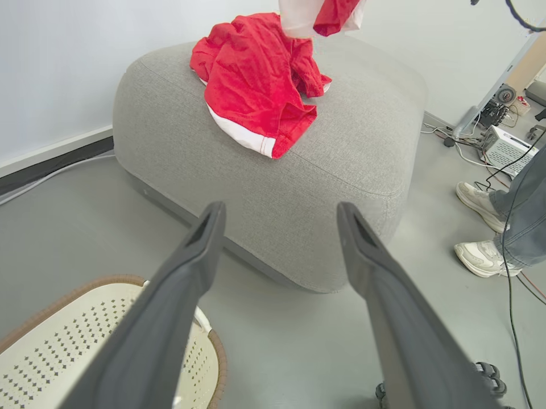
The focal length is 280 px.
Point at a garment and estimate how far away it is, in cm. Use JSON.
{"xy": [252, 64], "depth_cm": 38.2}
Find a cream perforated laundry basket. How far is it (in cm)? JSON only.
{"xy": [23, 376], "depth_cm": 28.5}
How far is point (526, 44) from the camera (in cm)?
109.8
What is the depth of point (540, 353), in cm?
62.7
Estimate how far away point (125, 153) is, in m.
0.496
